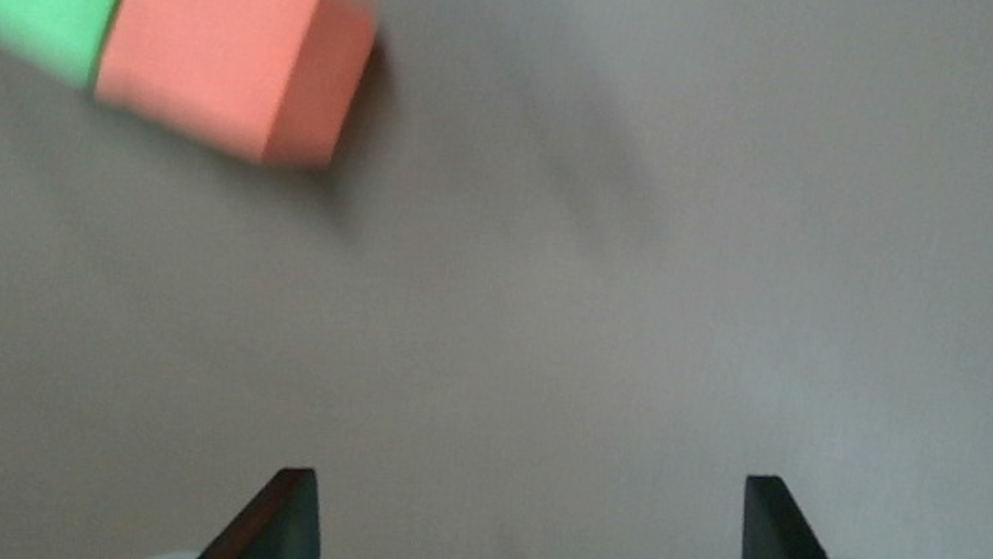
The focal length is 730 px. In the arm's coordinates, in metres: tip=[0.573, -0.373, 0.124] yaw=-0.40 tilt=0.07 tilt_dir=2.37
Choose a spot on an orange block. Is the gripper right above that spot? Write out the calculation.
Orange block: pixel (238, 43)
Going straight down, the gripper lands at: (573, 371)
Gap right in the image ≈ -0.102 m
Gap up in the image ≈ 0.122 m
Image right, in the arm's axes = (cos(yaw), sin(yaw)) = (cos(-0.40), sin(-0.40)) = (0.921, -0.389)
Image up, in the arm's axes = (-sin(yaw), cos(yaw)) = (0.389, 0.921)
Move = gap right * image right + gap up * image up = -0.102 * (0.921, -0.389) + 0.122 * (0.389, 0.921) = (-0.046, 0.152) m
New position = tip + move = (0.573, -0.373) + (-0.046, 0.152) = (0.527, -0.221) m
Length of the move = sqrt((-0.046)^2 + 0.152^2) = 0.159 m
Lined up (within 0.02 m)? 0.159 >= 0.02, so no
